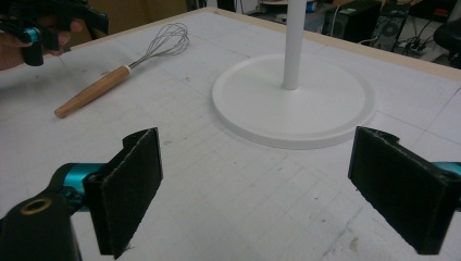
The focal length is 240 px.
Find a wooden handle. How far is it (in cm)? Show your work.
Pixel: (115, 76)
Opposite edges: (57, 115), (129, 68)
Apparent size = sqrt((129 - 57)^2 + (115 - 68)^2) = 86 px
True size: about 12.2 cm
Distance = focal length * true size / apparent size = 240 * 12.2 / 86 = 34.0 cm
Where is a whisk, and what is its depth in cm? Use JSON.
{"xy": [172, 33], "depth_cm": 54.5}
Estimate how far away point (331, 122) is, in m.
0.25
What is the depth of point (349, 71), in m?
0.33
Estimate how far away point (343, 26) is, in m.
1.49
